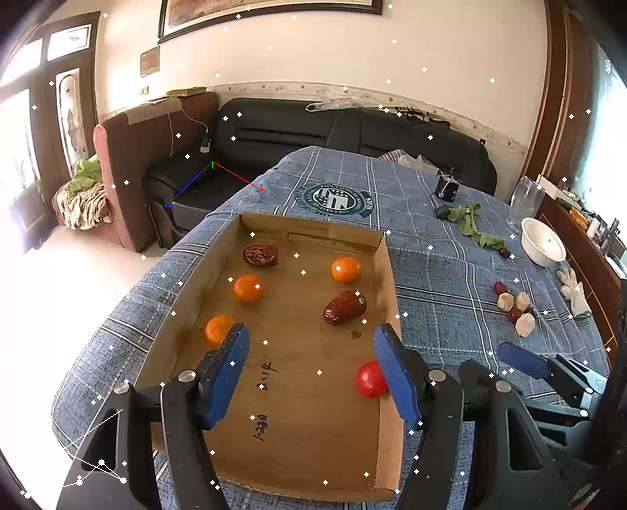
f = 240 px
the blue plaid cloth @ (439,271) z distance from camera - 32.5 centimetres.
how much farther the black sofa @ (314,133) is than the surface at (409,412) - 120.2 centimetres.
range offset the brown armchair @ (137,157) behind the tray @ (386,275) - 74.1 centimetres.
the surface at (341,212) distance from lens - 42.4 centimetres.
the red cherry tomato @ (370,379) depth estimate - 17.8 centimetres.
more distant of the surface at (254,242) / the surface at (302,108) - The surface at (302,108).
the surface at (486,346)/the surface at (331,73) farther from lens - The surface at (331,73).
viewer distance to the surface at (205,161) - 130.0 centimetres.
